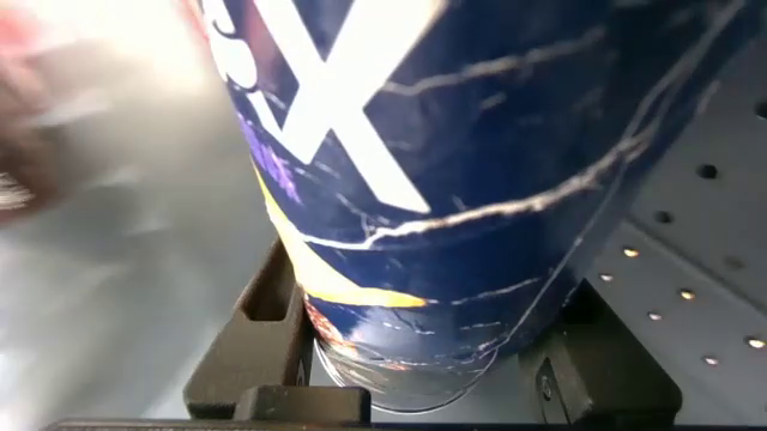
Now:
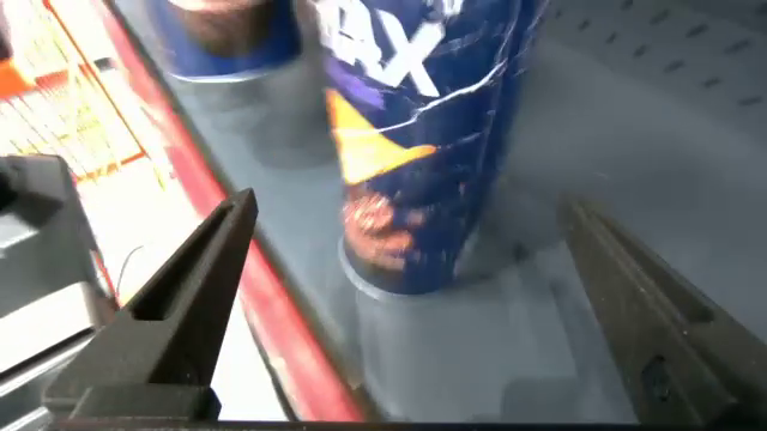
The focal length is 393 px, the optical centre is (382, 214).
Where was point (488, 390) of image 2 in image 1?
out of view
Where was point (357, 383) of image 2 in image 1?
out of view
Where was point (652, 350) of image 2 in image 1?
on the gripper
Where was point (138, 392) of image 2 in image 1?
on the gripper
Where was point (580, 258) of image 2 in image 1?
on the gripper
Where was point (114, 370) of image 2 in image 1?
on the gripper
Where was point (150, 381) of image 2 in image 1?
on the gripper
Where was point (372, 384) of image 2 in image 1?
out of view
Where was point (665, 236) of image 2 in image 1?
out of view
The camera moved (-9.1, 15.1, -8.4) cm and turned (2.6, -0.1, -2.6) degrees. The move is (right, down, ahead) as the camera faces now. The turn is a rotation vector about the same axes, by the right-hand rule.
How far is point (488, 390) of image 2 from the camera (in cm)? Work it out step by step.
Same point in image 1: out of view, so can't triangulate
Depth: about 16.6 cm
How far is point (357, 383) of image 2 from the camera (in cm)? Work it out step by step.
Same point in image 1: out of view, so can't triangulate
Depth: about 16.8 cm
